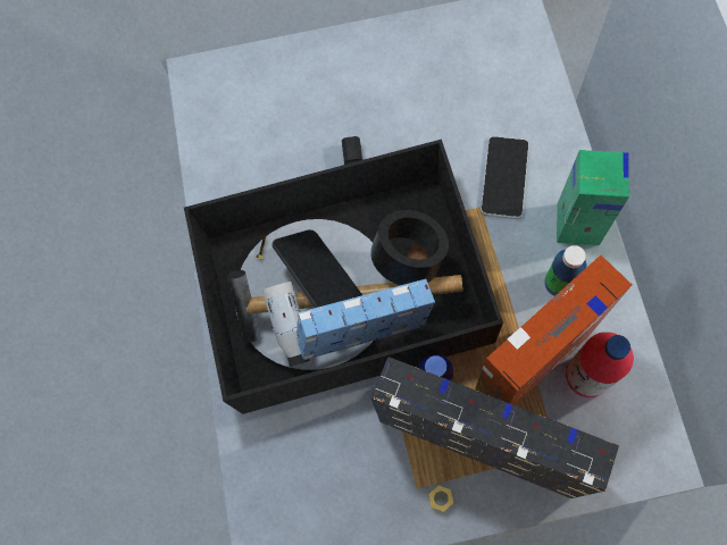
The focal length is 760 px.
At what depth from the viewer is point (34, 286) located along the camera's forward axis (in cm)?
227.5

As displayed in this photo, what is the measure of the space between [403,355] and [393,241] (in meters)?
0.23

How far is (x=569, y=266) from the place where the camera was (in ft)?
3.53

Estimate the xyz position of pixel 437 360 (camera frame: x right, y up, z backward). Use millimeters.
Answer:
(103, -122, -1054)

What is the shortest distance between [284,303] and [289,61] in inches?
19.58

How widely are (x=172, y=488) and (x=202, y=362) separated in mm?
345

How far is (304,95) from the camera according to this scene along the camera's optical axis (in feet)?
4.38

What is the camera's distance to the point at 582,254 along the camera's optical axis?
1072 millimetres

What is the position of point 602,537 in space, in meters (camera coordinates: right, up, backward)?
(0.614, -0.681, -1.934)

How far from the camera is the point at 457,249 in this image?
1.22 meters

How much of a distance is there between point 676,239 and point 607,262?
58.6 cm

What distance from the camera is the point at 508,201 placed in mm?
1233

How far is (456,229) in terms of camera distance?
121.7 centimetres

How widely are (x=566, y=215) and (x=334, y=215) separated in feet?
1.22

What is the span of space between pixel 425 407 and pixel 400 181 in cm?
44.2

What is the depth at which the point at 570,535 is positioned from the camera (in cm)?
194.2

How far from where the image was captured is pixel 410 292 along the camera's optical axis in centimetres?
103.2

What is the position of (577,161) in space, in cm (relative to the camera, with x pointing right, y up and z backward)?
(30.3, 15.7, -106.6)
